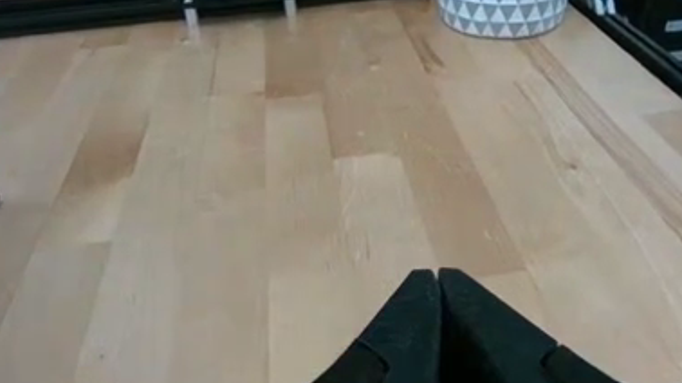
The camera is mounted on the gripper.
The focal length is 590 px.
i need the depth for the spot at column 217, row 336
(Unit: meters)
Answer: Its depth is about 0.301 m.
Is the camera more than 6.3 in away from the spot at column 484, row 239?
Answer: yes
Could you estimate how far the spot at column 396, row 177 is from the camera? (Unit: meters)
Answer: Estimated at 0.399 m.
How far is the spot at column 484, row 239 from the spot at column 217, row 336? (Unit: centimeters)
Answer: I get 15.9 cm.
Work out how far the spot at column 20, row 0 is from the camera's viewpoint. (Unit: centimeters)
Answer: About 72.0 cm from the camera.
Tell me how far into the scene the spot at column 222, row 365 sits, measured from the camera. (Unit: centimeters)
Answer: Depth: 28.6 cm.
